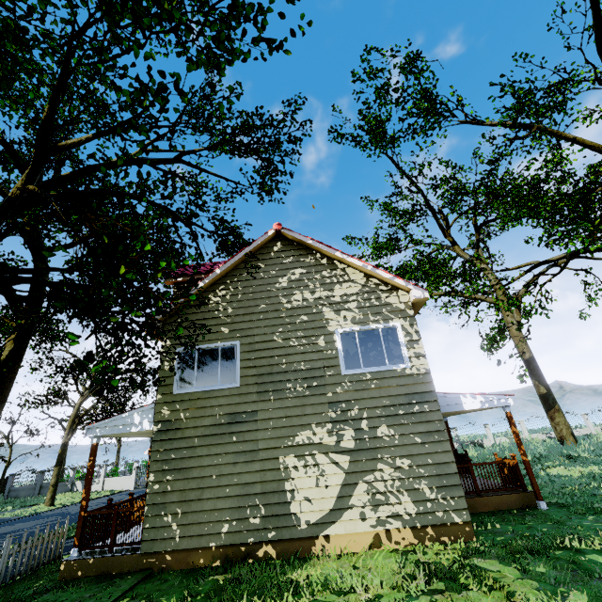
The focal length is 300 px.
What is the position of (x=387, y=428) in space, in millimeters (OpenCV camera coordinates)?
(2314, 3427, 8094)

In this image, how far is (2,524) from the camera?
1766 cm

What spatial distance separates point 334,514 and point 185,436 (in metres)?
4.39

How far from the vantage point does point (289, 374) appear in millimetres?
8875

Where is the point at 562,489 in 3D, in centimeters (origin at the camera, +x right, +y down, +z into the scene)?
(913, 660, 1053)

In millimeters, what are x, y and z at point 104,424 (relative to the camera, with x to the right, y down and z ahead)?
(-5666, 3573, 8695)

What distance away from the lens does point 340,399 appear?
848 cm

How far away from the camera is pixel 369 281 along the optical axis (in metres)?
9.94

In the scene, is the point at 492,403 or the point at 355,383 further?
the point at 492,403

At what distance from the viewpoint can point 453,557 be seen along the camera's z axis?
623cm

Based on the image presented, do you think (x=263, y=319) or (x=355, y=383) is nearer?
(x=355, y=383)

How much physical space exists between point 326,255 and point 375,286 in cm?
200

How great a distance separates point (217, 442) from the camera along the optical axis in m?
8.25

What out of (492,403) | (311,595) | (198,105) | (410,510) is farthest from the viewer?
(198,105)

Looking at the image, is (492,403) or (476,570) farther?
(492,403)

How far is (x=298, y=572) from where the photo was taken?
6.26m

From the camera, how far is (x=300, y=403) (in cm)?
851

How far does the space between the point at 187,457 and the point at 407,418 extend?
6.06m

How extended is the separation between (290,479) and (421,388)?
4.31 metres

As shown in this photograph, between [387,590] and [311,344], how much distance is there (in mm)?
5551

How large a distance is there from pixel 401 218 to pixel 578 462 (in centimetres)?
2403

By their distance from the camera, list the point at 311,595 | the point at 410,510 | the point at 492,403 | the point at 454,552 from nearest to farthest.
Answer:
the point at 311,595
the point at 454,552
the point at 410,510
the point at 492,403

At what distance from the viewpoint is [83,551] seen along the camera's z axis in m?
7.97
